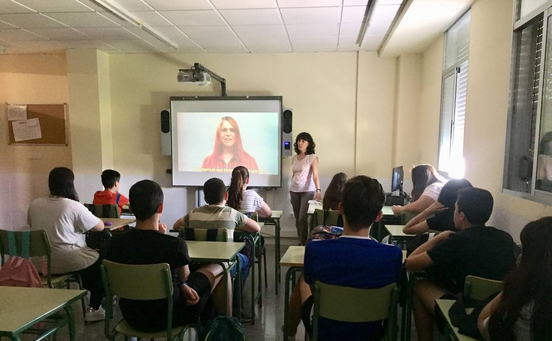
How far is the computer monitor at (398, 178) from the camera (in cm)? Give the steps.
Opposite edges: (402, 165), (401, 193)
True size ≈ 35.7 cm
Size in pixels = √((402 − 401)² + (193 − 165)²) = 28 px
Focal length ≈ 330 px
Depth = focal length × true size ÷ size in pixels = 330 × 35.7 ÷ 28 = 420.8 cm
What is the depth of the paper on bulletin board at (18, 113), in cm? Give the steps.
Opposite edges: (7, 112), (27, 112)
True size ≈ 31.8 cm
Size in pixels = 27 − 7 = 20 px
Depth = focal length × true size ÷ size in pixels = 330 × 31.8 ÷ 20 = 524.7 cm
